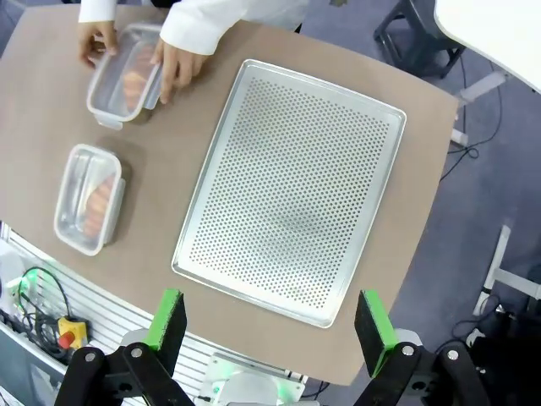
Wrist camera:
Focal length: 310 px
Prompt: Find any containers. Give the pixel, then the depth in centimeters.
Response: [89, 199], 51.1 cm

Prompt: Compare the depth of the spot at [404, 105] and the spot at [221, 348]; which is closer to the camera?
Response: The spot at [404, 105]

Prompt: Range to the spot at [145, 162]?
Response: 54.0 cm

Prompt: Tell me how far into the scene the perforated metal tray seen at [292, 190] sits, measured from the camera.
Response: 51.9 cm

